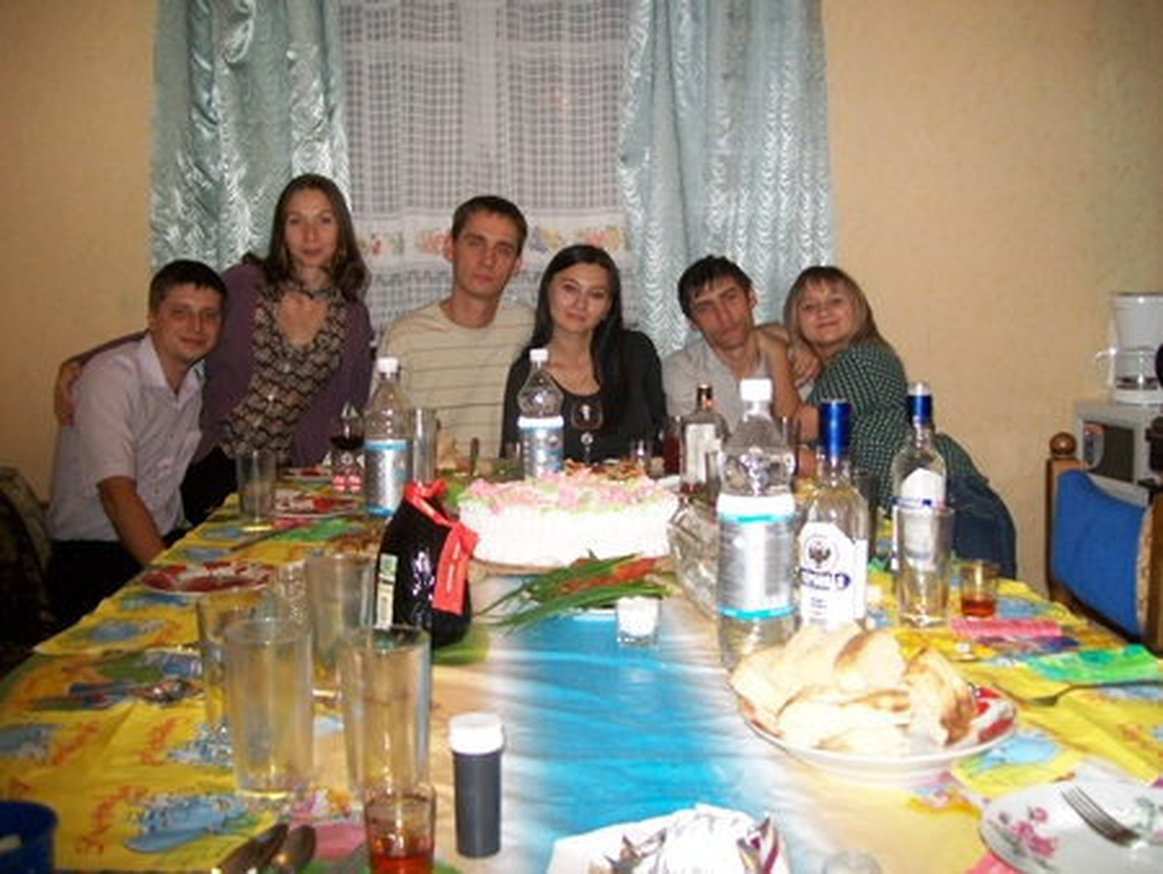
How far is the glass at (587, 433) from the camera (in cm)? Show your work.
Opposite edges: (586, 396), (586, 465)
Physical span ≈ 16.2 cm
Span in pixels = 465 - 396 = 69 px
Focal length ≈ 1140 px
Depth = focal length * physical span / span in pixels = 1140 * 16.2 / 69 = 267.7 cm
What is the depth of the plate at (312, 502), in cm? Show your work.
Opposite edges: (274, 502), (361, 502)
Physical span ≈ 17.8 cm
Span in pixels = 361 - 274 = 87 px
Depth = focal length * physical span / span in pixels = 1140 * 17.8 / 87 = 233.2 cm
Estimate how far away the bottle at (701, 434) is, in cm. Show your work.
Opposite edges: (705, 383), (703, 497)
Physical span ≈ 24.6 cm
Span in pixels = sqrt((705 - 703)^2 + (497 - 383)^2) = 114 px
Depth = focal length * physical span / span in pixels = 1140 * 24.6 / 114 = 246.0 cm
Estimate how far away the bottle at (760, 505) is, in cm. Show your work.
Opposite edges: (752, 377), (758, 649)
Physical span ≈ 30.1 cm
Span in pixels = sqrt((758 - 752)^2 + (649 - 377)^2) = 272 px
Depth = focal length * physical span / span in pixels = 1140 * 30.1 / 272 = 126.2 cm
